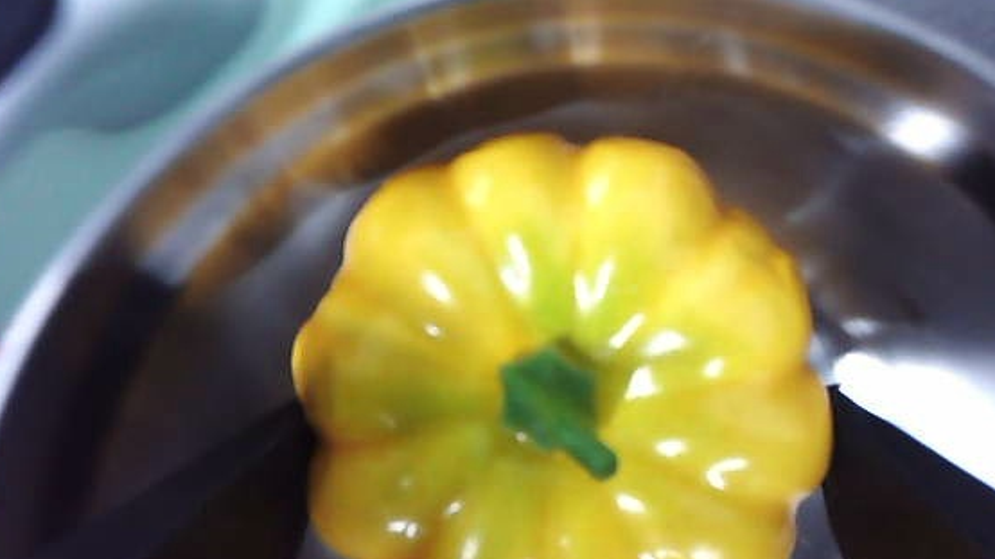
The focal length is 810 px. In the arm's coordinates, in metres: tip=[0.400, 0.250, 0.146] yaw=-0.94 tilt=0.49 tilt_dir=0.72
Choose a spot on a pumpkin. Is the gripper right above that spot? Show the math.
Pumpkin: pixel (563, 396)
Going straight down, the gripper lands at: (571, 418)
Error right in the image ≈ -0.001 m
Error up in the image ≈ 0.006 m
Image right, in the arm's axes = (cos(yaw), sin(yaw)) = (cos(-0.94), sin(-0.94)) = (0.590, -0.808)
Image up, in the arm's axes = (-sin(yaw), cos(yaw)) = (0.808, 0.590)
Move = error right × image right + error up × image up = -0.001 × (0.590, -0.808) + 0.006 × (0.808, 0.590) = (0.004, 0.004) m
Target = tip + move = (0.400, 0.250) + (0.004, 0.004) = (0.404, 0.254) m
Distance to move = √(0.004² + 0.004²) = 0.006 m
Lined up (within 0.02 m)? 0.006 < 0.02, so yes
